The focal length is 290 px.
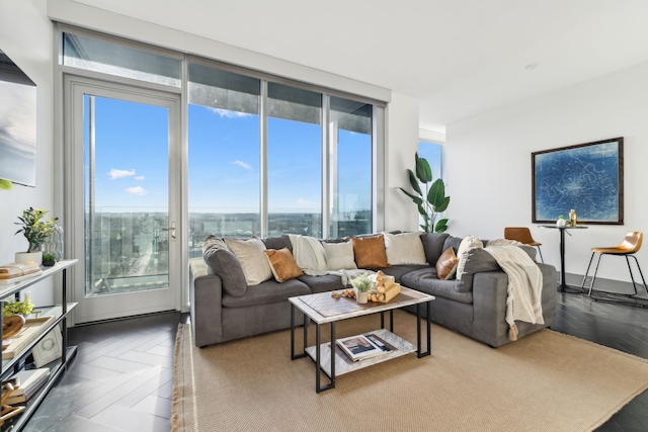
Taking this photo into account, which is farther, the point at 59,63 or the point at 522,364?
the point at 59,63

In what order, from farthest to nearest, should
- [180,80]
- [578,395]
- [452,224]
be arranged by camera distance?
[452,224] → [180,80] → [578,395]

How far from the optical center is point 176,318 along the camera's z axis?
301 centimetres

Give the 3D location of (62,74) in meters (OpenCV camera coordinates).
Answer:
(-2.48, -1.34, 2.73)

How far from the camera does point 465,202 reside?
621 centimetres

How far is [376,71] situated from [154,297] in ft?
13.0

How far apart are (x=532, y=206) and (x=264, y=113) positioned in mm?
4734

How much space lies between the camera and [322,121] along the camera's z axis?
4.26 metres

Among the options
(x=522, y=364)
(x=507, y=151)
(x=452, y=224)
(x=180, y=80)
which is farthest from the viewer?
(x=452, y=224)

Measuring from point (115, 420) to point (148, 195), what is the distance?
7.30 ft

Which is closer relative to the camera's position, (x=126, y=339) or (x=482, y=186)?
(x=126, y=339)

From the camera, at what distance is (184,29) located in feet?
10.1

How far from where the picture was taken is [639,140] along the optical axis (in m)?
3.88

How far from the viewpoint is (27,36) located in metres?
2.22

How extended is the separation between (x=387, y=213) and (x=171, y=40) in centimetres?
360

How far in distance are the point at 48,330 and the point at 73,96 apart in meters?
2.26

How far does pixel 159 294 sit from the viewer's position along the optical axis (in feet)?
10.4

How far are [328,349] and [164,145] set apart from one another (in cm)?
275

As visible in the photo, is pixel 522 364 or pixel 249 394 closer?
pixel 249 394

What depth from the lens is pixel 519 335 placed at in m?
2.41

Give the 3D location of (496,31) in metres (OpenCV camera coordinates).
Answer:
(1.85, -1.98, 3.11)

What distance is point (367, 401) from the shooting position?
1656 mm

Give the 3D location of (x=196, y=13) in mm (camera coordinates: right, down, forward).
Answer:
(-1242, -1980, 2826)
